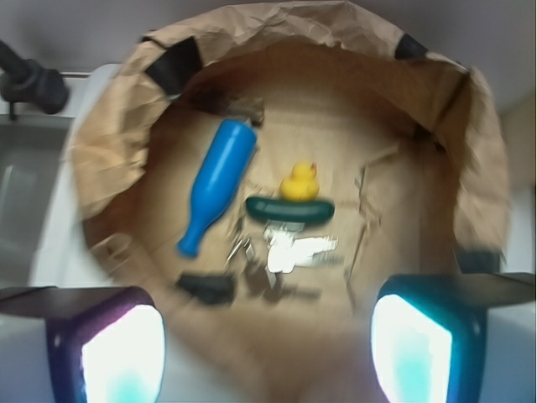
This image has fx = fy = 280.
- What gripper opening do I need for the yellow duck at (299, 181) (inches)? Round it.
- 1 in wide.
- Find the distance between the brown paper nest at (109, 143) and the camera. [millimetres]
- Estimated at 154 mm.
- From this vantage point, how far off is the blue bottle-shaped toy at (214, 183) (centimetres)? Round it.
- Approximately 21 cm.
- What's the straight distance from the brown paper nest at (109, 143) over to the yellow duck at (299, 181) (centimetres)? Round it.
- That's roughly 14 cm.
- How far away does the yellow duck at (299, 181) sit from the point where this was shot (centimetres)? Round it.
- Somewhere near 22 cm.
